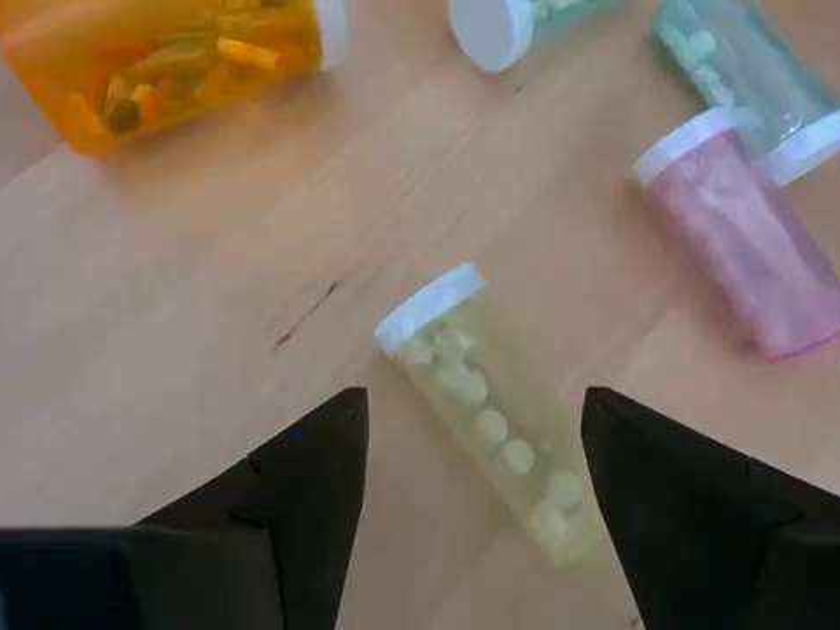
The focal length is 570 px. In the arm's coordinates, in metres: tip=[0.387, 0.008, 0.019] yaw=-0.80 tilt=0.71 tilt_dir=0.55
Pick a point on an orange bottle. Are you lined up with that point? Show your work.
Orange bottle: pixel (128, 63)
Going straight down, the gripper lands at: (441, 438)
Error right in the picture ≈ -0.077 m
Error up in the picture ≈ 0.079 m
Picture right, in the arm's axes = (cos(yaw), sin(yaw)) = (cos(-0.80), sin(-0.80)) = (0.697, -0.717)
Picture up, in the arm's axes = (-sin(yaw), cos(yaw)) = (0.717, 0.697)
Move = error right × picture right + error up × picture up = -0.077 × (0.697, -0.717) + 0.079 × (0.717, 0.697) = (0.003, 0.110) m
New position = tip + move = (0.387, 0.008) + (0.003, 0.110) = (0.390, 0.118) m
Length of the move = √(0.003² + 0.110²) = 0.110 m
Lined up (within 0.02 m)? 0.110 ≥ 0.02, so no
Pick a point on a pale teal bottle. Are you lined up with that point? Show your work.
Pale teal bottle: pixel (748, 72)
Going straight down, the gripper lands at: (441, 438)
Error right in the picture ≈ 0.084 m
Error up in the picture ≈ 0.101 m
Picture right, in the arm's axes = (cos(yaw), sin(yaw)) = (cos(-0.80), sin(-0.80)) = (0.697, -0.717)
Picture up, in the arm's axes = (-sin(yaw), cos(yaw)) = (0.717, 0.697)
Move = error right × picture right + error up × picture up = 0.084 × (0.697, -0.717) + 0.101 × (0.717, 0.697) = (0.131, 0.010) m
New position = tip + move = (0.387, 0.008) + (0.131, 0.010) = (0.518, 0.018) m
Length of the move = √(0.131² + 0.010²) = 0.131 m
Lined up (within 0.02 m)? 0.131 ≥ 0.02, so no
